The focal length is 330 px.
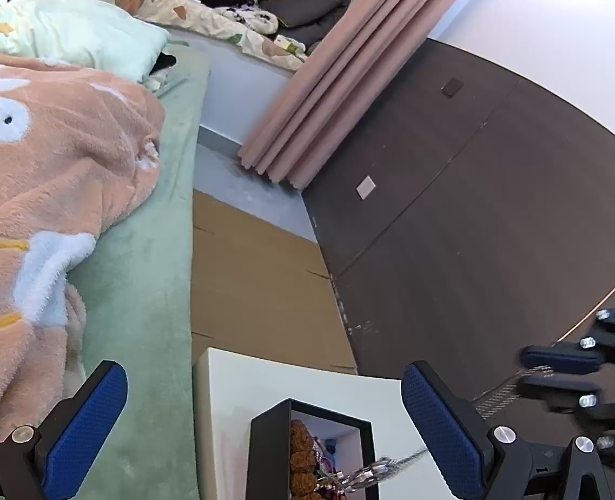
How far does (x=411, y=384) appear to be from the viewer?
10.5cm

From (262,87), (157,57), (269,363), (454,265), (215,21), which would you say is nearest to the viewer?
(269,363)

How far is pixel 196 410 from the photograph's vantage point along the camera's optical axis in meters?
0.272

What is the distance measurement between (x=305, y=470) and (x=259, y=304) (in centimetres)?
90.3

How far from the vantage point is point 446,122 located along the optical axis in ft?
4.008

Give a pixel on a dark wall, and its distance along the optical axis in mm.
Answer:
(476, 215), 998 mm

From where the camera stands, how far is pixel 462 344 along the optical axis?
2.911ft

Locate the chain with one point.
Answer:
(390,464)

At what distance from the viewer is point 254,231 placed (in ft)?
4.501

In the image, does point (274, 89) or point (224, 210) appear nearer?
point (224, 210)

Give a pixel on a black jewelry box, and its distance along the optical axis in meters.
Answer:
[265,480], 0.213 meters

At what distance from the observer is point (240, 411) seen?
283 millimetres

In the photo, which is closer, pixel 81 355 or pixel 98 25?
pixel 81 355

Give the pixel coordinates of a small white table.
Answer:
[238,388]

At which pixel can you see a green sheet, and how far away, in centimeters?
[146, 323], 28.4 centimeters

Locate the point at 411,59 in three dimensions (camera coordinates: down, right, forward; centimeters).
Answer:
(-101.2, 58.4, 151.5)

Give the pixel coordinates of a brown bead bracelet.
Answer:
(303, 469)

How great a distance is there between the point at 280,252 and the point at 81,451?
1.320 meters

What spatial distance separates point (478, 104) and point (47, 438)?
1.430 meters

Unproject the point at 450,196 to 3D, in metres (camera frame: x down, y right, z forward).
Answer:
(-0.192, 0.514, 1.109)

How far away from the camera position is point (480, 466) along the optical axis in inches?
2.42

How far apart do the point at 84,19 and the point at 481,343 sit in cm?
128.3

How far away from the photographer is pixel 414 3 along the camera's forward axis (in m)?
1.181
